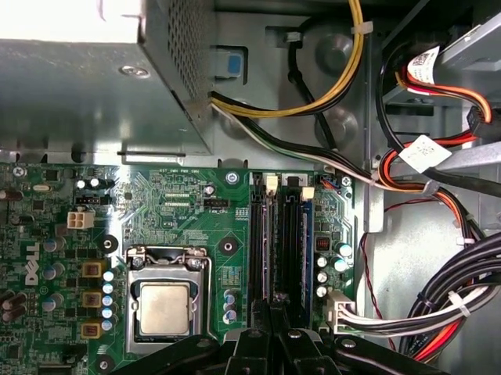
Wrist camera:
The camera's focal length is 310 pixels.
1. which way does the green motherboard @ (91, 234) move in the image to get to the white printed label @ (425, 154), up or down?
Up
2. Is the square metal processor socket narrower than a width of 5 centimeters?
Yes
3. which way does the square metal processor socket need to move to get to the white printed label? left or right?
Right
